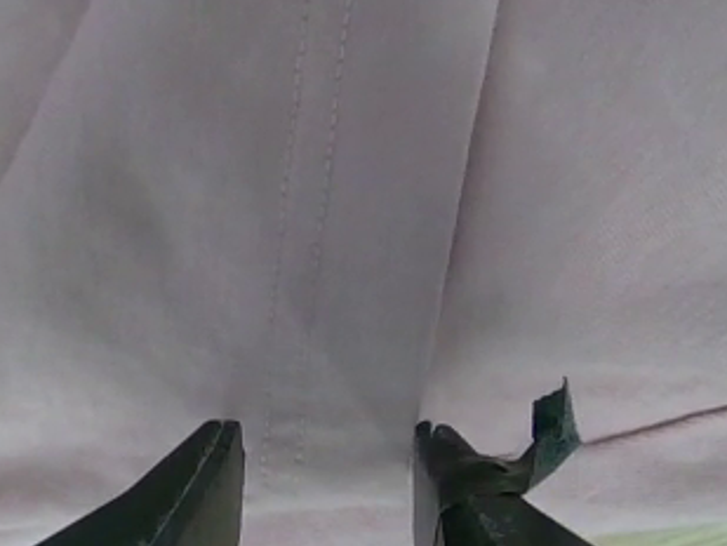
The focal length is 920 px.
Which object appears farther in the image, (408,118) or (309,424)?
(309,424)

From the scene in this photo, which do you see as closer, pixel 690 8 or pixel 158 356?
pixel 690 8

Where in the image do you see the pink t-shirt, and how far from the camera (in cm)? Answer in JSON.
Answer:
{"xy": [292, 85], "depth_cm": 14.6}

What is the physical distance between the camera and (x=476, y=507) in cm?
10.8

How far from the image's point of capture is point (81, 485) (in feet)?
0.575

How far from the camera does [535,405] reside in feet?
0.539

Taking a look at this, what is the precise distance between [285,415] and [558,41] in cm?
8.0

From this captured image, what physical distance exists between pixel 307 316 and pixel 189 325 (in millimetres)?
21

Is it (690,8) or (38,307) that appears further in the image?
(38,307)

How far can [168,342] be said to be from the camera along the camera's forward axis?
161 millimetres

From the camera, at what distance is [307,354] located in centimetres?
16.5

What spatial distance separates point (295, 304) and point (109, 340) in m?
0.033

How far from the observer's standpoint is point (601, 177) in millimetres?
143

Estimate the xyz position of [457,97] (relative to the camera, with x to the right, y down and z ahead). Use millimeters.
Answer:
(14, -27, 144)

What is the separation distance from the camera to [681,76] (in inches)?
5.36

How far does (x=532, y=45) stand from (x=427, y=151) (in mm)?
23

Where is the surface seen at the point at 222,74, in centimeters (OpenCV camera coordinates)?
(-2.2, -3.1, 14.6)

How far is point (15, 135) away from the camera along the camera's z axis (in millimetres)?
160
